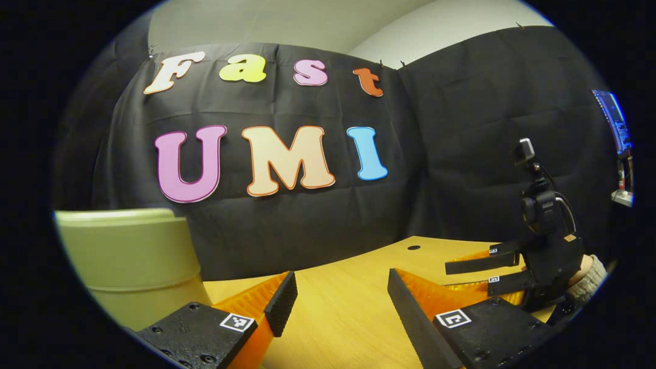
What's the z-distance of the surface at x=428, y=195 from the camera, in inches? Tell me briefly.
It's roughly 35.2 inches from the lens.

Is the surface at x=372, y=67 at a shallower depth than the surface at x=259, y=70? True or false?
false

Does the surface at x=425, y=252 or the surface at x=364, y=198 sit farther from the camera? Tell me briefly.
It would be the surface at x=364, y=198.

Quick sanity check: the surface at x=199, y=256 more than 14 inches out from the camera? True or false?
true

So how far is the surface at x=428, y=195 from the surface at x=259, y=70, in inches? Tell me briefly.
approx 42.2 inches

